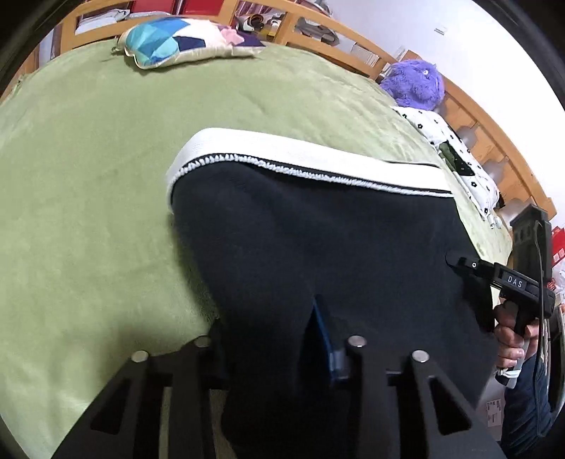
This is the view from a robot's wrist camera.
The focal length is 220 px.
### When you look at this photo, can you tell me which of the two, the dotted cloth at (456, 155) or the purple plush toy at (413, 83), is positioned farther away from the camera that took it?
The purple plush toy

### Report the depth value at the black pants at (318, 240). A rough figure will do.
14 centimeters

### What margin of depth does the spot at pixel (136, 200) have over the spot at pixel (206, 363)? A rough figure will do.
8 centimeters

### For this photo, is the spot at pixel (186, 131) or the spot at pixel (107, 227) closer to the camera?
The spot at pixel (107, 227)

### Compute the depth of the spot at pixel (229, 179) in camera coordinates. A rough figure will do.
11 centimeters

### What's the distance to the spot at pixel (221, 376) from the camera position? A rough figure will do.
6 centimeters

